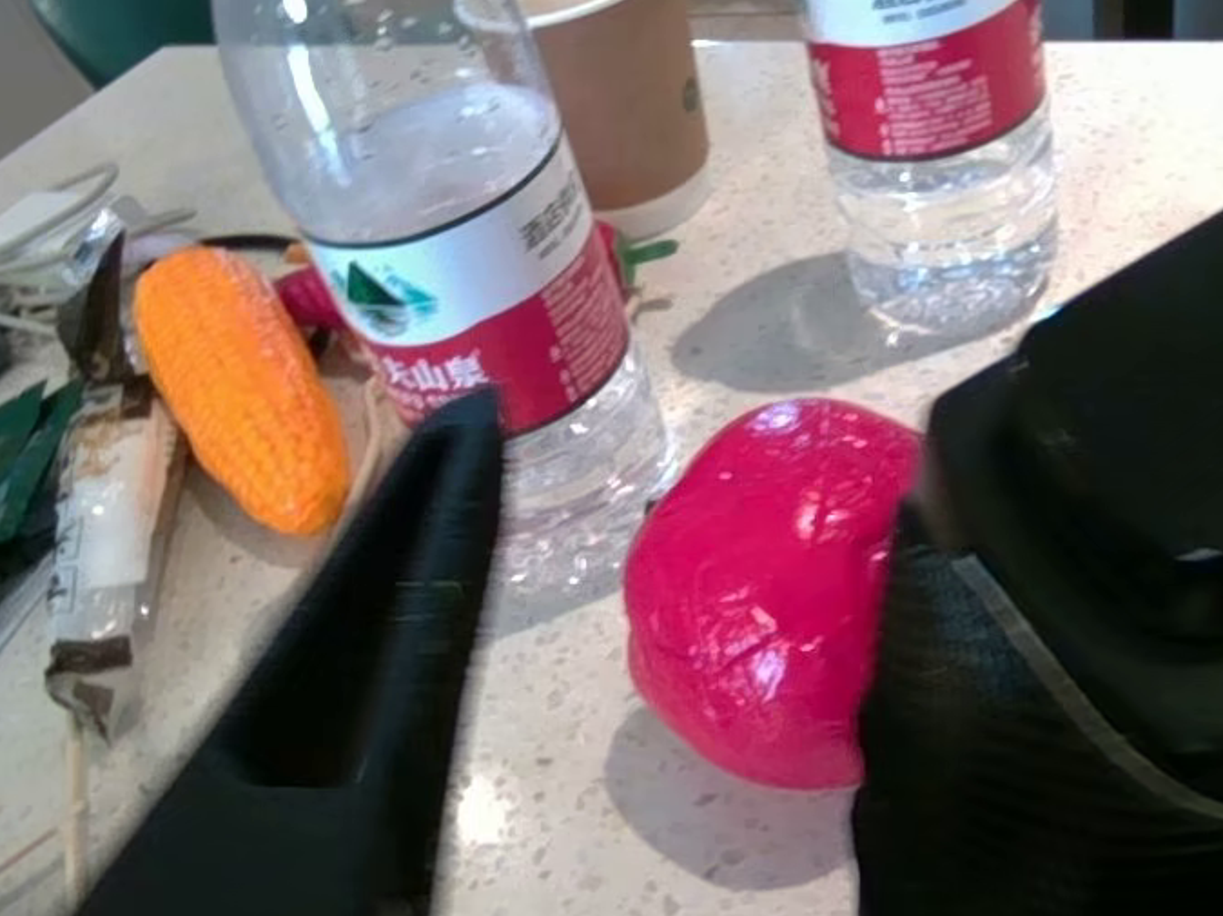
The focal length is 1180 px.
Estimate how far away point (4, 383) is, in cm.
48.6
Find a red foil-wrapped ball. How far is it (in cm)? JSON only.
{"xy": [770, 592], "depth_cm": 22.1}
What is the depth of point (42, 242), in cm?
49.5
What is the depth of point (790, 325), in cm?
38.3
